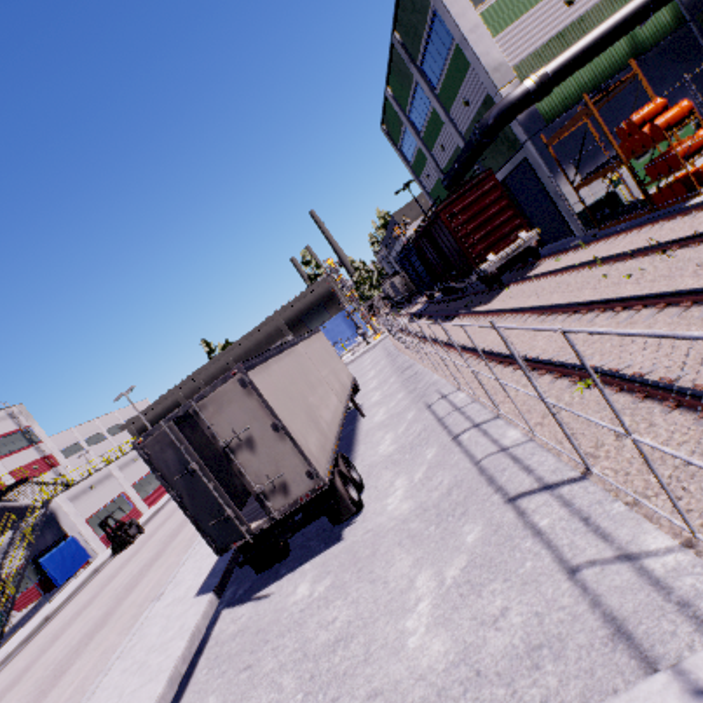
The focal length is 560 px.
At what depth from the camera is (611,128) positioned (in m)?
27.1

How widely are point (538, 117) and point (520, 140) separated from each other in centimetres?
118

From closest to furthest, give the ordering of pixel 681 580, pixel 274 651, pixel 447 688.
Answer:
pixel 681 580, pixel 447 688, pixel 274 651

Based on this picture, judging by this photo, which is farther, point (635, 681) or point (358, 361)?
point (358, 361)

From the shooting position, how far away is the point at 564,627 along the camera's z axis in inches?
188

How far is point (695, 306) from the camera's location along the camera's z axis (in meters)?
9.31

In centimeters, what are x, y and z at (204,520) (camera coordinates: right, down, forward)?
(-288, 335, 1042)

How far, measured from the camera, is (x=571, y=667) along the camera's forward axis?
436 cm

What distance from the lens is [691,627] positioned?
3914mm

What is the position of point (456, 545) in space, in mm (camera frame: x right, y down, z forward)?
(1408, 2678, 7438)

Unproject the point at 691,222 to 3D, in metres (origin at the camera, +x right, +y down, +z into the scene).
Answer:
(8.49, -3.10, 15.06)

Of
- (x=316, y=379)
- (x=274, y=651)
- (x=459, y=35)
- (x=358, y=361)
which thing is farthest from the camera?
(x=358, y=361)

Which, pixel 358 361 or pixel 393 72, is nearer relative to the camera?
pixel 393 72

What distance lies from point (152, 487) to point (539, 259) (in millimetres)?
37454

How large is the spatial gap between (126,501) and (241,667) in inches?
1532

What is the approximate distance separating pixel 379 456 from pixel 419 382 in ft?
21.0

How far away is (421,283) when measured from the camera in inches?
1892

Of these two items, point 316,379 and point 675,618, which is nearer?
point 675,618

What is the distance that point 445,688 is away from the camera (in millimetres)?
5096

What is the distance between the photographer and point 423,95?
37.3 meters

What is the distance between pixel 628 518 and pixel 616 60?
27.2 meters

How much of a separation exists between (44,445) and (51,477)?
12.2ft

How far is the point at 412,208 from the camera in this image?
245ft
